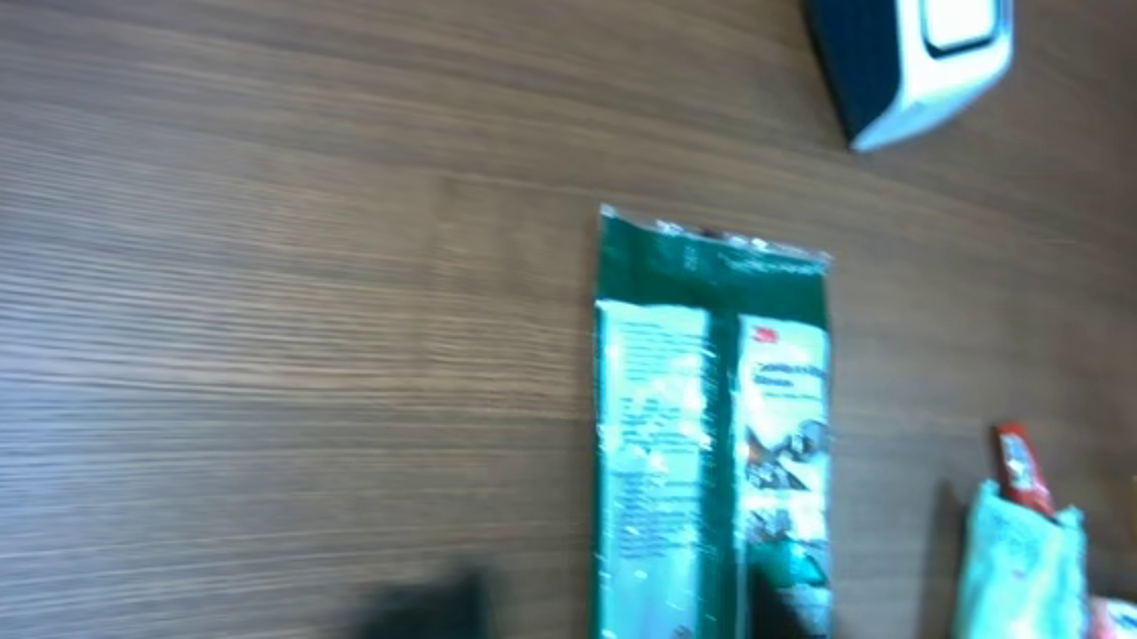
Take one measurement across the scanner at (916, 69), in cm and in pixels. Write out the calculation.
True size ≈ 10.2 cm
Endpoints: (821, 69), (1009, 69)
Size in pixels = 1009 - 821 = 188 px
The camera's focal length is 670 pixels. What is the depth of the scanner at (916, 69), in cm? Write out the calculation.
Depth = focal length × true size / size in pixels = 670 × 10.2 / 188 = 36.4 cm
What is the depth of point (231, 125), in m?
0.256
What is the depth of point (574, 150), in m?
0.316
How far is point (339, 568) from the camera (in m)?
0.253
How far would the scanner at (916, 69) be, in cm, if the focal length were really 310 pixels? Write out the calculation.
Depth = focal length × true size / size in pixels = 310 × 10.2 / 188 = 16.8 cm
